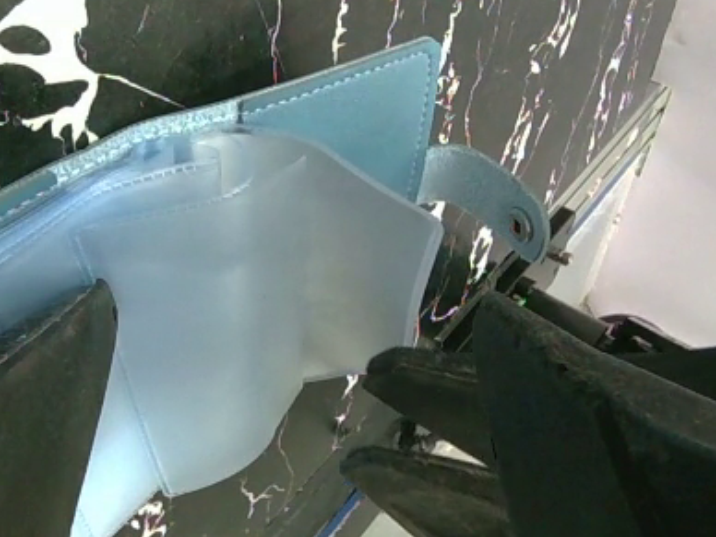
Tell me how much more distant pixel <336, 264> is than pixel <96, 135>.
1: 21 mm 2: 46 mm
2: 46 mm
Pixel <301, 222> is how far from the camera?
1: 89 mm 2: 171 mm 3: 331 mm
2: 171 mm
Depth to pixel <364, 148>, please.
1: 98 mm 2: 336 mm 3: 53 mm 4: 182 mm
4: 182 mm
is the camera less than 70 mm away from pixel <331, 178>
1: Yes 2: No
2: No
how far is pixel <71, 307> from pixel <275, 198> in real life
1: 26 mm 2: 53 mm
2: 53 mm
